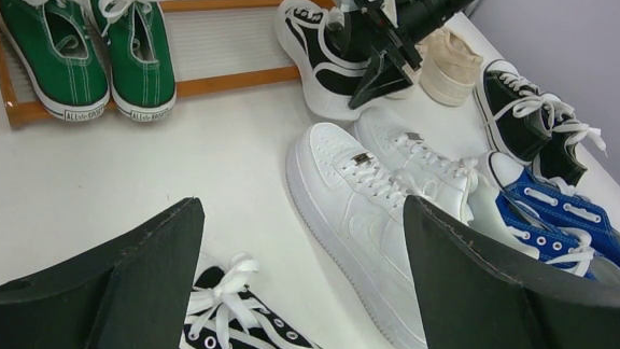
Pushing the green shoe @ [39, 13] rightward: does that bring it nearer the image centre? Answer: yes
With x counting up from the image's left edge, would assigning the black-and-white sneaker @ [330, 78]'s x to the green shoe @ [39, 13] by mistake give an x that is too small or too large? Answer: too large
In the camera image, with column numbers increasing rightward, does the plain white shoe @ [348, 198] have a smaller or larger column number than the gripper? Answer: larger
